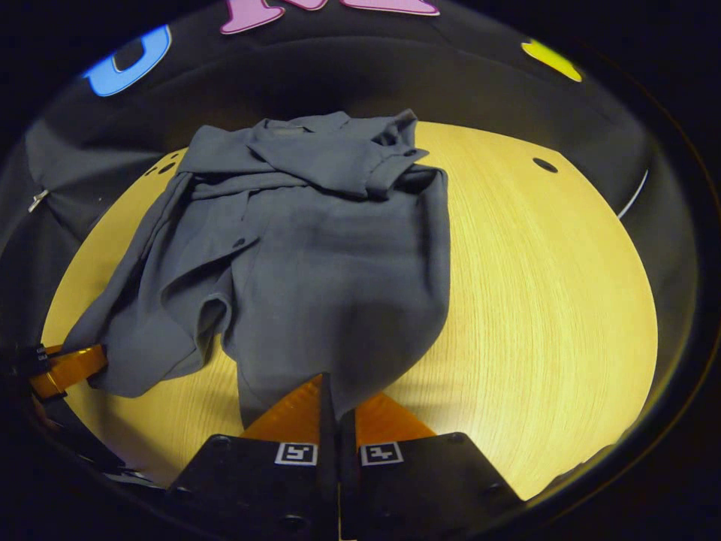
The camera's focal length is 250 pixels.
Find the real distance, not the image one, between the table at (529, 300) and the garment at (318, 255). My estimate is 19.6 centimeters.
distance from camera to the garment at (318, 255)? It's about 19.8 centimeters away.
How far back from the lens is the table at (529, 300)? Depth: 18.0 centimeters.
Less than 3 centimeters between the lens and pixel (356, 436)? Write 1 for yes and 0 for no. 0
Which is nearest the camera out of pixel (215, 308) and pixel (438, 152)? It's pixel (215, 308).
